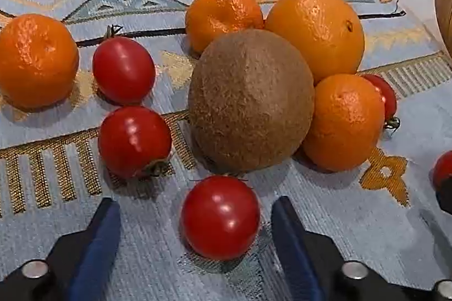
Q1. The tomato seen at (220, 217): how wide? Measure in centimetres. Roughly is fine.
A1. About 3 centimetres.

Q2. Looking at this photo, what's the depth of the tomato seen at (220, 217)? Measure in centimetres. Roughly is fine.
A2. About 11 centimetres.

